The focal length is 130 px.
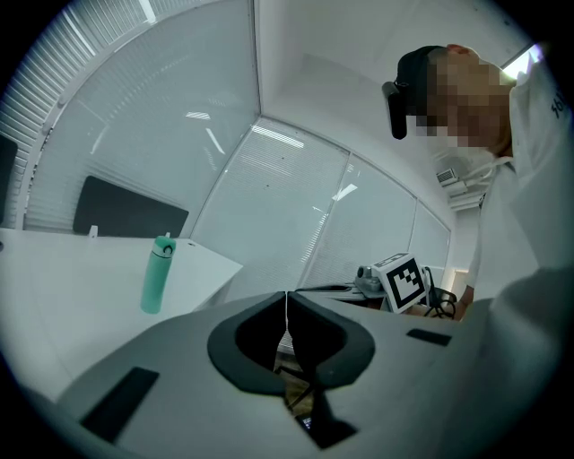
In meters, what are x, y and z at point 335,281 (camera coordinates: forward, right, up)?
(1.283, 0.509, -0.567)

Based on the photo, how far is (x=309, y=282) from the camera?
1260 mm

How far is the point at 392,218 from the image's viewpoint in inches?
55.45

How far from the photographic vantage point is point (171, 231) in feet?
2.803

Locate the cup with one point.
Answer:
(158,274)

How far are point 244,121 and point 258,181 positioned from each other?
684mm

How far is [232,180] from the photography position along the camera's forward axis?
127.8cm

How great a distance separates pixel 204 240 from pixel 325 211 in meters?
1.233

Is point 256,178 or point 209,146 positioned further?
point 256,178

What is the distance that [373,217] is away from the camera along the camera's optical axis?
1.380 meters

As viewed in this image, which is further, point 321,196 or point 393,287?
point 321,196

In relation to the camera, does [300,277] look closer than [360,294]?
No

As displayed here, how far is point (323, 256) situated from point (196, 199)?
1302mm

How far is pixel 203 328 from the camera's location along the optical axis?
2.04 inches

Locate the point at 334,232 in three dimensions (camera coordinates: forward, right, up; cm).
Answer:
(132.1, 48.4, -6.0)

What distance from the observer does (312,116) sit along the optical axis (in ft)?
4.666

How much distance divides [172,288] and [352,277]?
1476 millimetres

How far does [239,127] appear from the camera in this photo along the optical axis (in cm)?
116.2
